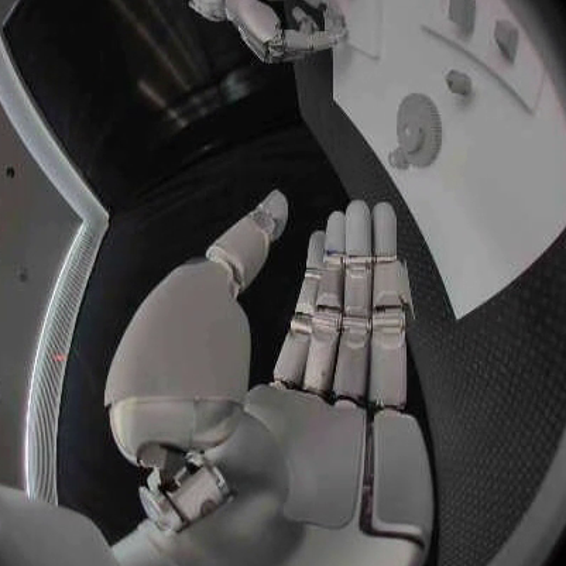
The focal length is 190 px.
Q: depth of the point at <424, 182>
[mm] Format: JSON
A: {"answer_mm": 167}
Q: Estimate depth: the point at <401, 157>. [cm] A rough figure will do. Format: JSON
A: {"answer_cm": 18}
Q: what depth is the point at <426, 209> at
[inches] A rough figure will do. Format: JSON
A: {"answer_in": 7}
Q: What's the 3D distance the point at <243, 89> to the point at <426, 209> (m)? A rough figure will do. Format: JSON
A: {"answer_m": 1.12}
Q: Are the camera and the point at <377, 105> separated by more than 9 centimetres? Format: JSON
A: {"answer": true}
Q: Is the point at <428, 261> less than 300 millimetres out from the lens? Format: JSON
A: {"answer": true}
